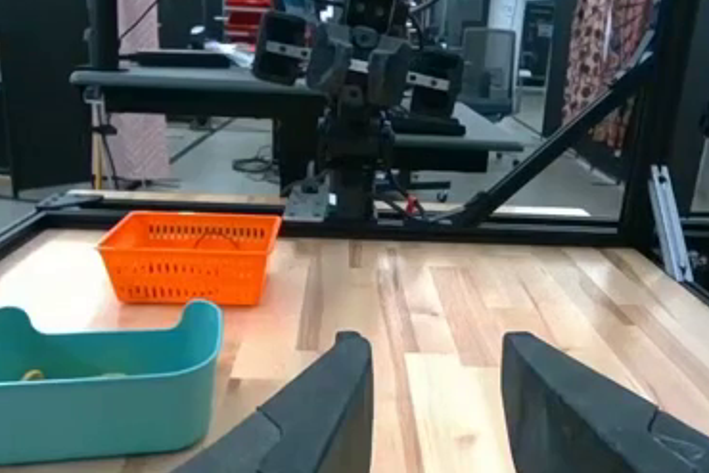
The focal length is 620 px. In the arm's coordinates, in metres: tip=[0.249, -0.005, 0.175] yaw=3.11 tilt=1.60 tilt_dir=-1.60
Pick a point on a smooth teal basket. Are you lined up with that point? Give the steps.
Smooth teal basket: at (115, 403)
Where the gripper would land, going straight down: below the picture
Gap right in the picture ≈ -0.148 m
Gap up in the picture ≈ 0.191 m
Picture right, in the arm's axes = (cos(yaw), sin(yaw)) = (cos(3.11), sin(3.11)) = (-1.000, 0.032)
Picture up, in the arm's axes = (-sin(yaw), cos(yaw)) = (-0.032, -1.000)
Move = gap right × picture right + gap up × picture up = -0.148 × (-1.000, 0.032) + 0.191 × (-0.032, -1.000) = (0.142, -0.196) m
New position = tip + move = (0.249, -0.005) + (0.142, -0.196) = (0.391, -0.201) m
Length of the move = √(0.142² + (-0.196)²) = 0.242 m
Lined up (within 0.02 m)? 0.242 ≥ 0.02, so no
